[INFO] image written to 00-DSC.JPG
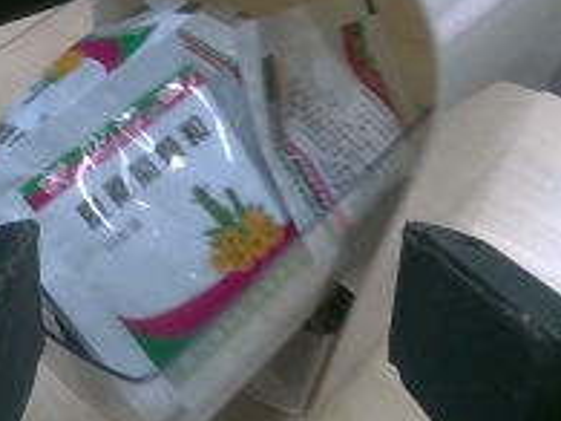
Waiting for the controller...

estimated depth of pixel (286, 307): 18.2 cm
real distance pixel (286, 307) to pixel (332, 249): 2.2 cm
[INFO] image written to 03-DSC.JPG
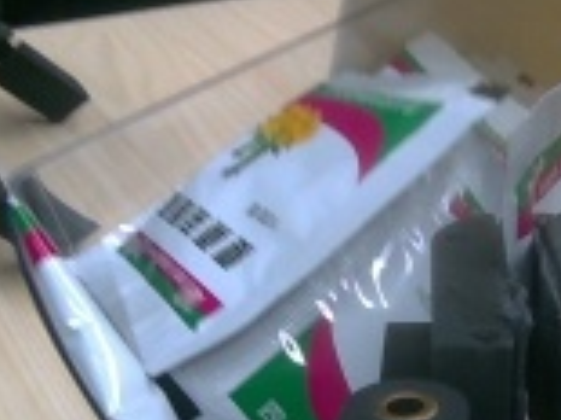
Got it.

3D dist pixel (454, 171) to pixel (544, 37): 10.7 cm
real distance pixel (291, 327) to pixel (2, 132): 30.8 cm
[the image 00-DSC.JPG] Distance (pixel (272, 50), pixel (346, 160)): 3.8 cm
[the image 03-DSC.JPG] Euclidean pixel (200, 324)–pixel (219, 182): 4.4 cm
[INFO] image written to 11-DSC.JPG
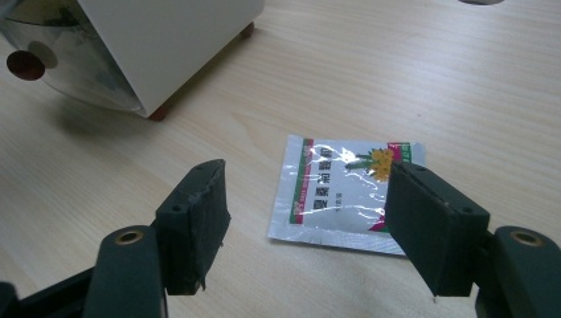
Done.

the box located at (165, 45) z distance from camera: 18.3 cm
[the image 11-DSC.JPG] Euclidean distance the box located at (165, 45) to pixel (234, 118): 6.4 cm
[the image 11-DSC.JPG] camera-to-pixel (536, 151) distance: 16.6 cm
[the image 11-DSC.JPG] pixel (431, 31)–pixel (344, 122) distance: 13.6 cm
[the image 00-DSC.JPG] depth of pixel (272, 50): 18.3 cm
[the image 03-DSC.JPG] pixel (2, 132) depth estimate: 41.1 cm
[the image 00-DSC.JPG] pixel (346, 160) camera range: 19.0 cm
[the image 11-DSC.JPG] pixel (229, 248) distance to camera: 14.9 cm
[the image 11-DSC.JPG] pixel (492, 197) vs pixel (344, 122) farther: pixel (344, 122)
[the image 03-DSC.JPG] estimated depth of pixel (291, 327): 13.9 cm
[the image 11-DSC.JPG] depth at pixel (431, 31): 24.9 cm
